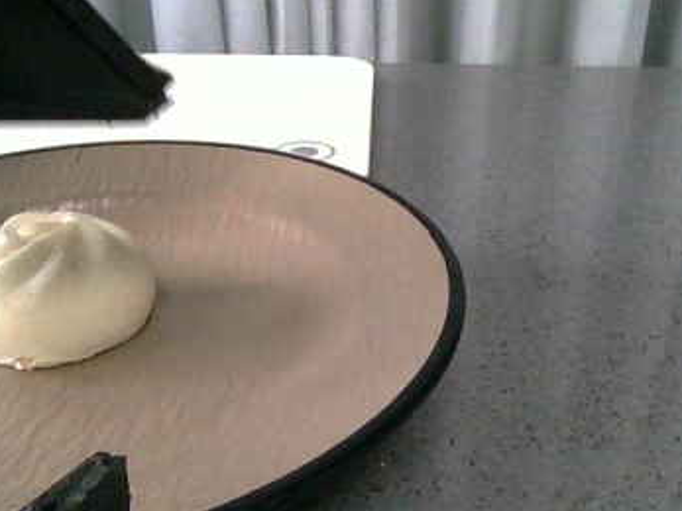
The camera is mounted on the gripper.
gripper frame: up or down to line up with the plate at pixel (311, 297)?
down
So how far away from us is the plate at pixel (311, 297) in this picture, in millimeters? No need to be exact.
251 mm
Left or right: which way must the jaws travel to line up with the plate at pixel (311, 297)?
left
